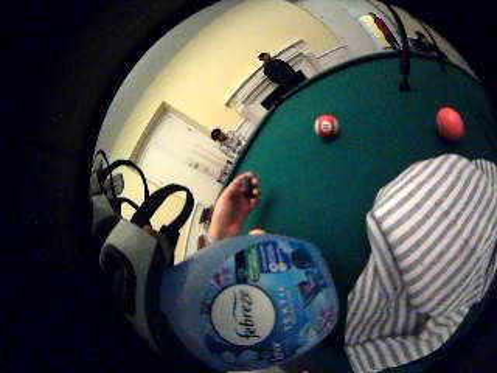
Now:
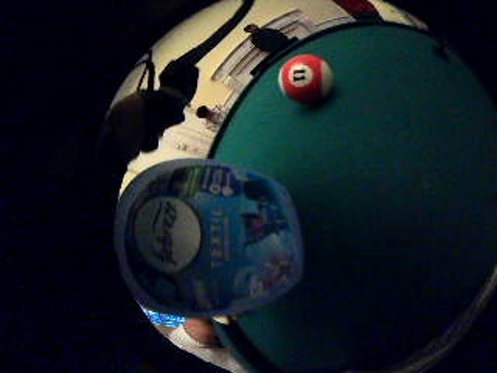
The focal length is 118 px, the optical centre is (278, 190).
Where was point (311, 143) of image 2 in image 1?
[329, 156]
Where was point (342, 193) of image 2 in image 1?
[343, 170]
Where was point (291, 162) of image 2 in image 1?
[320, 164]
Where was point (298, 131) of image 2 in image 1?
[322, 151]
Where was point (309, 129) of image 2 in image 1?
[327, 150]
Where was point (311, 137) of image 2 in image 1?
[328, 154]
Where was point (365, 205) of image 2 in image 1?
[351, 171]
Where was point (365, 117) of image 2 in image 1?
[350, 144]
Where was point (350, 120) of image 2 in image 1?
[344, 146]
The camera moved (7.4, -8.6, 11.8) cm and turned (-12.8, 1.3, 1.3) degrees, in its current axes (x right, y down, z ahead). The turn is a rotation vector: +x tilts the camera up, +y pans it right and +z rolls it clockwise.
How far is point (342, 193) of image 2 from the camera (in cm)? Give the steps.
In image 1: (343, 170)
Lens distortion: too large to triangulate
Depth ~ 7.2 cm
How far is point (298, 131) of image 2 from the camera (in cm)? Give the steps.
In image 1: (322, 151)
Lens distortion: too large to triangulate
Depth ~ 12.3 cm
